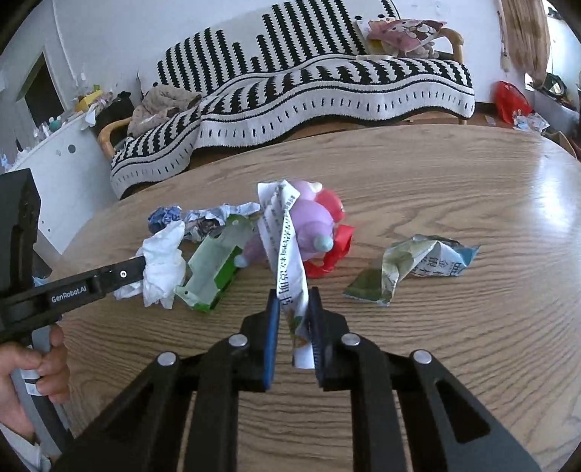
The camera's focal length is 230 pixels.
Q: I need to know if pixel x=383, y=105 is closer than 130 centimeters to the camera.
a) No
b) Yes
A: b) Yes
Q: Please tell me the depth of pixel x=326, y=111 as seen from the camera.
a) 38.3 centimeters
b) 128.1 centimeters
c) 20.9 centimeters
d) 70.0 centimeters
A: d) 70.0 centimeters
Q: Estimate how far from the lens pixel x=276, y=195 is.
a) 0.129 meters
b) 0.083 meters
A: a) 0.129 meters
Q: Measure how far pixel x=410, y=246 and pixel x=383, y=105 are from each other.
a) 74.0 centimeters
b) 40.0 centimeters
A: a) 74.0 centimeters
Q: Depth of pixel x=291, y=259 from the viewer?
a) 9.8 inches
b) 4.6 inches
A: b) 4.6 inches
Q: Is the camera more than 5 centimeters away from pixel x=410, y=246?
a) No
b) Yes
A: b) Yes
